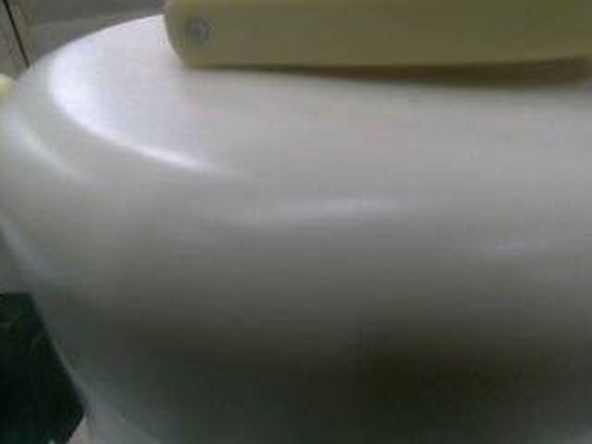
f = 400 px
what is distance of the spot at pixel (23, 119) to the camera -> 5.9 centimetres
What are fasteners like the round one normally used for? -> They are normally used to hold parts together.
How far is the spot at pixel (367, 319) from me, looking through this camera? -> 4.6 centimetres
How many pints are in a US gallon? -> There are 8 US pints in a US gallon.
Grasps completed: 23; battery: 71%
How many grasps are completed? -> 23 grasps
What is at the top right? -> It is a long, pale yellow bar with a smooth surface.
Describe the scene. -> A large, smooth, glossy pale grey or white object with a rounded edge fills most of the view. A pale yellow bar with a round fastener near its left end runs along the top. A dark object is partly visible at the lower left, and the image is somewhat blurry.
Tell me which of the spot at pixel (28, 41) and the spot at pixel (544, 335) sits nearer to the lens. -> the spot at pixel (544, 335)
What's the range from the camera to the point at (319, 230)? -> 4.7 centimetres
